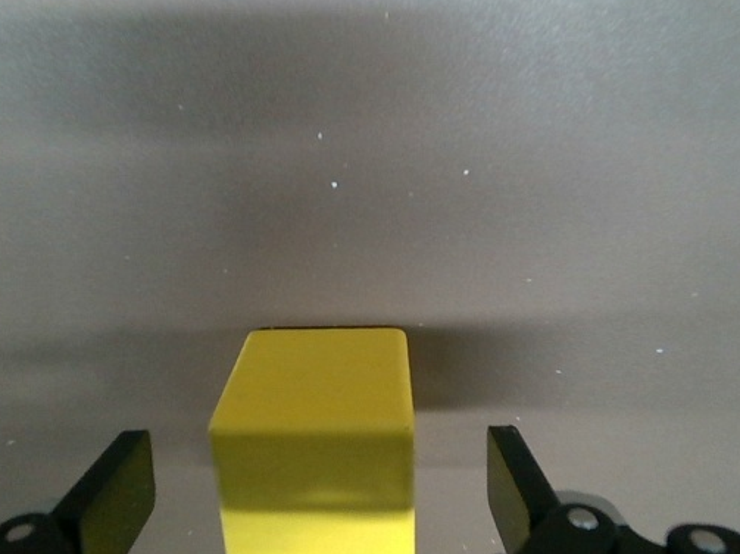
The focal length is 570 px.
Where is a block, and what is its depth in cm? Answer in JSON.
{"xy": [311, 429], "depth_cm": 13.8}
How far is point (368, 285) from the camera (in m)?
0.17
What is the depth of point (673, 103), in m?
0.15
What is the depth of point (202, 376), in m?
0.19
